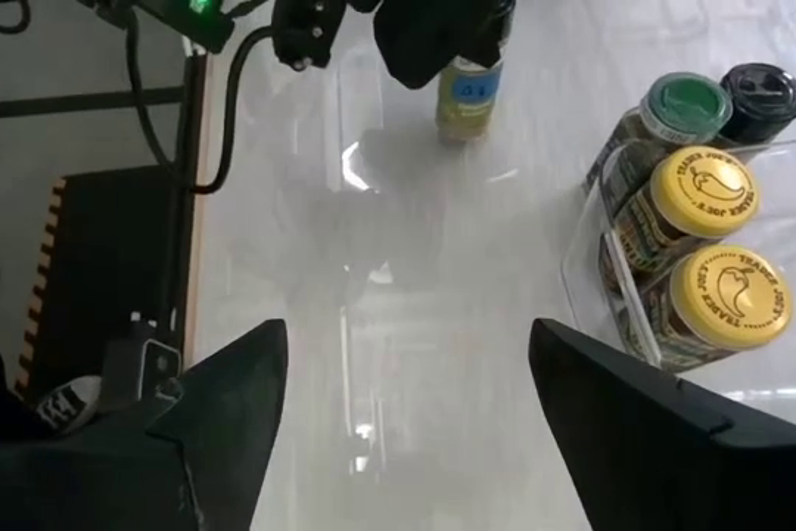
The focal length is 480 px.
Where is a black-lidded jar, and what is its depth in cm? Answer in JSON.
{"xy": [765, 90], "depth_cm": 27.4}
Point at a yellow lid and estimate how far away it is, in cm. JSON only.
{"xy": [733, 303], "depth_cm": 21.7}
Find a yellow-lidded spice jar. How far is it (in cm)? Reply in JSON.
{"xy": [693, 205], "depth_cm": 23.8}
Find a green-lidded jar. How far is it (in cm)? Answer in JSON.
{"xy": [680, 117], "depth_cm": 26.8}
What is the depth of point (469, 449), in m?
0.30
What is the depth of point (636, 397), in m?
0.07
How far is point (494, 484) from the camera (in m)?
0.30
